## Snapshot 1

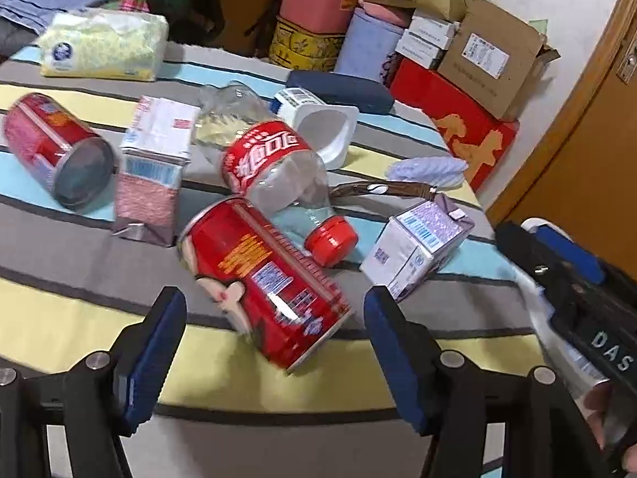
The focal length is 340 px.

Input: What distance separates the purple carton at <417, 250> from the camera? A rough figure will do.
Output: Around 18 cm
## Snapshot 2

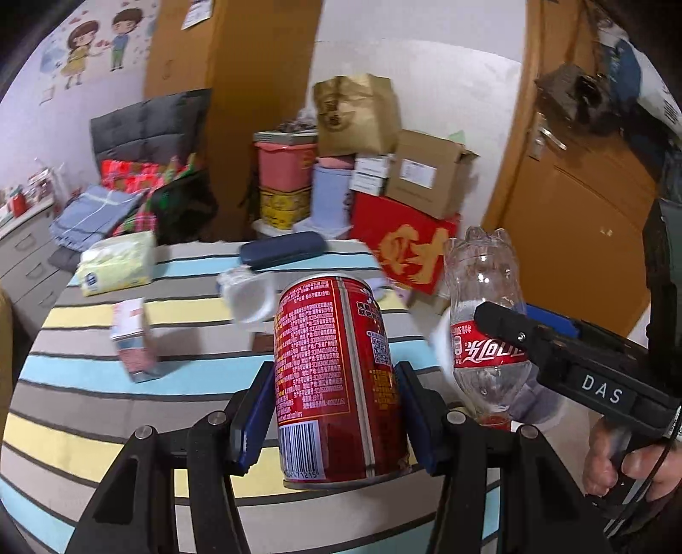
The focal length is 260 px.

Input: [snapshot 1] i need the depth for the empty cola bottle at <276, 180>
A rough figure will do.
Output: Around 20 cm
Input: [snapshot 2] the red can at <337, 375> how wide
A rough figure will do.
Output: Around 4 cm
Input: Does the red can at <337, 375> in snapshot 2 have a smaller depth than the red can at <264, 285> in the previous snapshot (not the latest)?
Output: Yes
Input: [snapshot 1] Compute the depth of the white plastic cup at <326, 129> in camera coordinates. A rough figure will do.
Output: Around 27 cm
